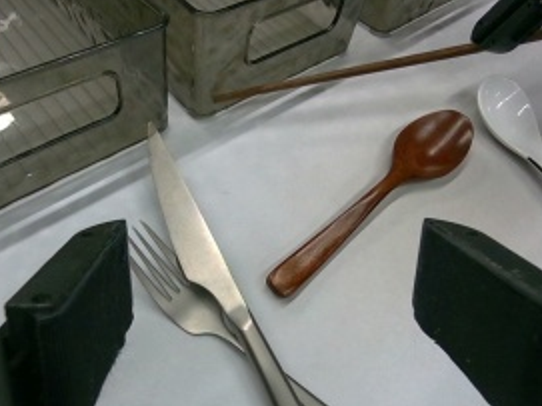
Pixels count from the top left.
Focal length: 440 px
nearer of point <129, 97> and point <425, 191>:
point <129, 97>
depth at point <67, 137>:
22.0 cm
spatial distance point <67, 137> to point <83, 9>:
12.7 cm
